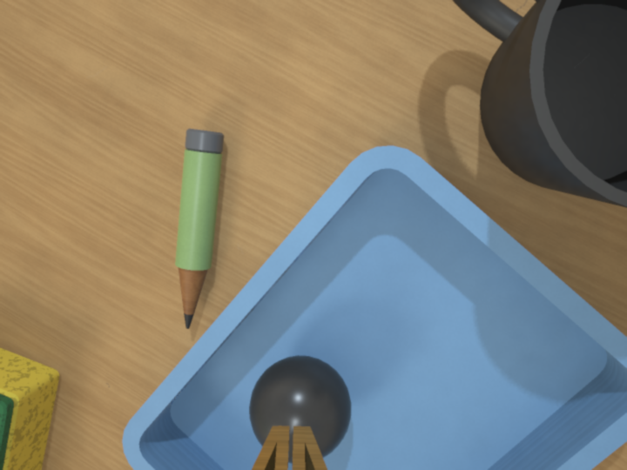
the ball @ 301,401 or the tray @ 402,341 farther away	The tray
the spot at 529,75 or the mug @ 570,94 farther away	The mug @ 570,94
